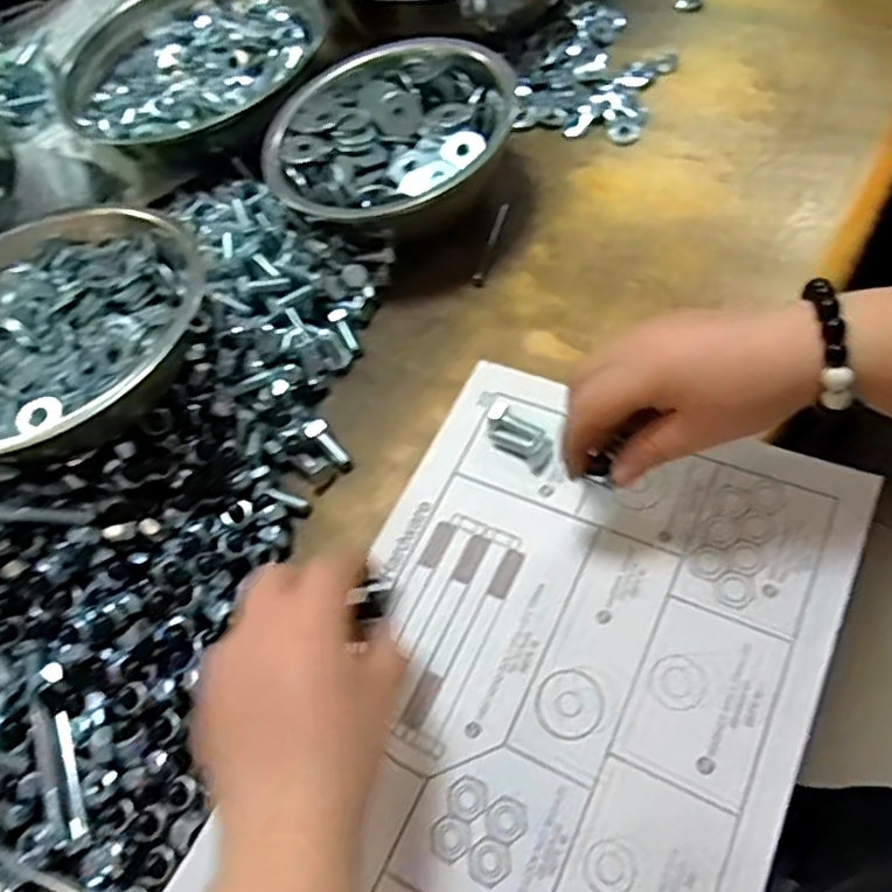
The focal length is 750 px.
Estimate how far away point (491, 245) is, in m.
0.52
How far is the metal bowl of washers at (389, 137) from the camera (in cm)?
51.8
